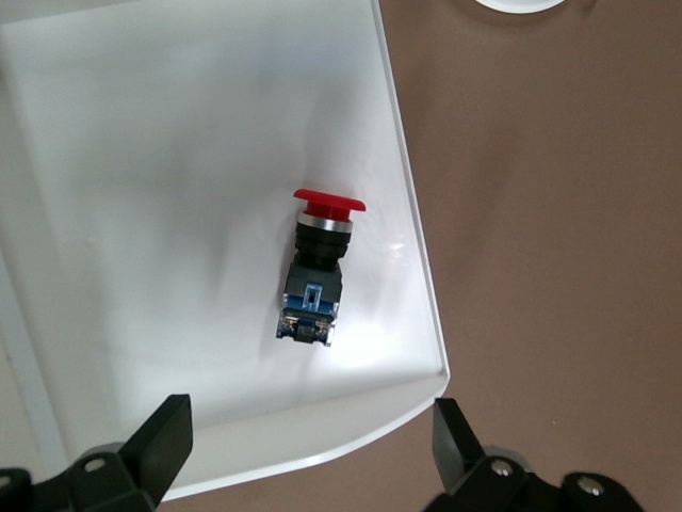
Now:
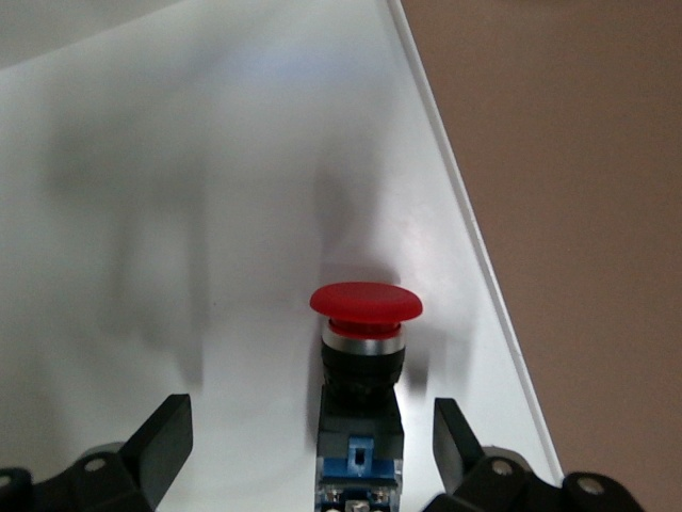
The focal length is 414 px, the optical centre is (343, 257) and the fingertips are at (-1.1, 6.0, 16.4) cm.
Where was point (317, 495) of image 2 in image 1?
[279, 321]
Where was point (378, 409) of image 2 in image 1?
[328, 270]
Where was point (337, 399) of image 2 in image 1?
[301, 260]
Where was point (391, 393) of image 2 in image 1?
[337, 264]
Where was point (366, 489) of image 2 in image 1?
[312, 320]
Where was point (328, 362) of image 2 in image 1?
[299, 234]
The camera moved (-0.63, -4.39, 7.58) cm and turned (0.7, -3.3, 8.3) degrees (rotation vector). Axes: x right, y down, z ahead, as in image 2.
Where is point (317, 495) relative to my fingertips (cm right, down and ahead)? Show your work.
Match in image 1: (279, 321)
Lens distortion: small
Without the rotation = (279, 321) rotated by (-0.7, 3.3, -8.3) degrees = (313, 333)
Parallax in y = 333 - 495 = -162 px
Pixels from centre = 333 - 257 = 76 px
Depth = (focal length × move down - pixels from centre × move ahead) / parallax = (414 × (-4.39) - 76 × 7.58) / (-162) = (-1817.46 - 576.08) / (-162) = -2393.54 / (-162) = 14.8 cm
Right of the camera = (x - centre x) × depth / focal length = (317 - 343) × 14.8 / 414 = -0.9 cm
Down from the camera = (y - centre y) × depth / focal length = (495 - 257) × 14.8 / 414 = 8.5 cm
From the fingertips = (right, down, depth) - fingertips = (-0.9, 8.5, 14.8) - (-1.1, 6.0, 16.4) = (0.2, 2.5, -1.6) cm
If I closed now, would that point be between the fingertips? no
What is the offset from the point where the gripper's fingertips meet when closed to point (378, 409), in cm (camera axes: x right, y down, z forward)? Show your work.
Match in image 1: (328, 270)
Lens distortion: small
Without the rotation = (328, 270) rotated by (-0.7, 3.3, -8.3) degrees = (354, 275)
Parallax in y = 275 - 409 = -134 px
Pixels from centre = 275 - 257 = 18 px
Depth = (focal length × move down - pixels from centre × move ahead) / parallax = (414 × (-4.39) - 18 × 7.58) / (-134) = (-1817.46 - 136.44) / (-134) = -1953.9 / (-134) = 14.6 cm
Right of the camera = (x - centre x) × depth / focal length = (378 - 343) × 14.6 / 414 = 1.2 cm
Down from the camera = (y - centre y) × depth / focal length = (409 - 257) × 14.6 / 414 = 5.4 cm
From the fingertips = (right, down, depth) - fingertips = (1.2, 5.4, 14.6) - (-1.1, 6.0, 16.4) = (2.3, -0.6, -1.8) cm
If I closed now, would that point be between the fingertips? maybe
